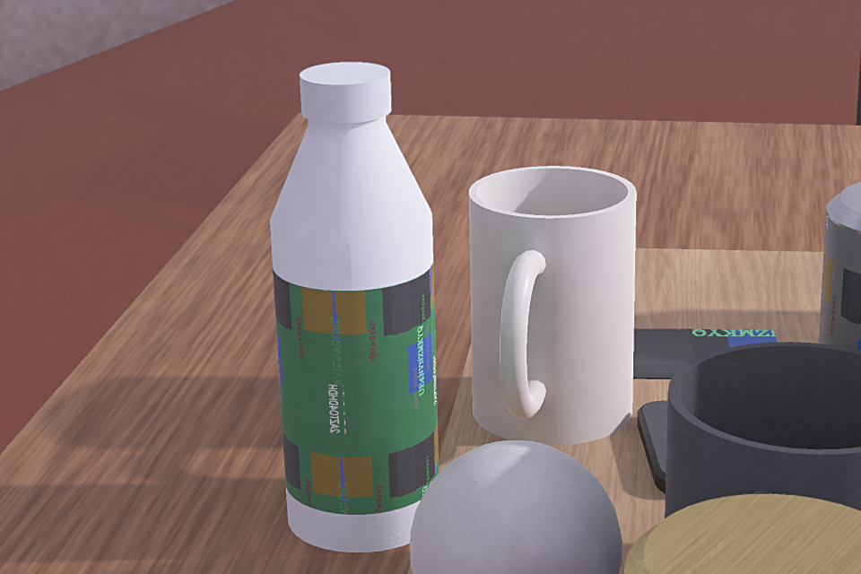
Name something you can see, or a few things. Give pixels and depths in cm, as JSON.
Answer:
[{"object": "bottle", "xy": [354, 320], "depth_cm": 59.8}]

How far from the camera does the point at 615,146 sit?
3.548 feet

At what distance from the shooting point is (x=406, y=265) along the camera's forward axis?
600mm

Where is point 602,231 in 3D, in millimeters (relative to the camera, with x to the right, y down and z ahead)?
(65, -21, 679)

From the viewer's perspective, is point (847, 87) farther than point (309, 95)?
Yes

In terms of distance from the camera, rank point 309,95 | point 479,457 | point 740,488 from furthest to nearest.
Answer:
point 309,95, point 479,457, point 740,488

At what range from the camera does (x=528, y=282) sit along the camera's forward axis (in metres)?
0.66

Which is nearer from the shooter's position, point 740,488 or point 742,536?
point 742,536

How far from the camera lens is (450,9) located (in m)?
4.51

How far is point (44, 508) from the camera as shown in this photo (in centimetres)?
66.7

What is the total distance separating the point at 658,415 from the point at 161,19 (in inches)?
150.10

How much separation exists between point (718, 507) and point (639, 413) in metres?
0.31

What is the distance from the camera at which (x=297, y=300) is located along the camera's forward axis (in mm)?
603

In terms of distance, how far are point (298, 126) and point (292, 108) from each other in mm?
2560

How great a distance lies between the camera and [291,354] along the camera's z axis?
2.015ft

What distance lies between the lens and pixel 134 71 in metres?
4.00

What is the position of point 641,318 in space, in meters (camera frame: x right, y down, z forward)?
(0.097, 0.015, 0.825)

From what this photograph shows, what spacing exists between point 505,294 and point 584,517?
13.5cm
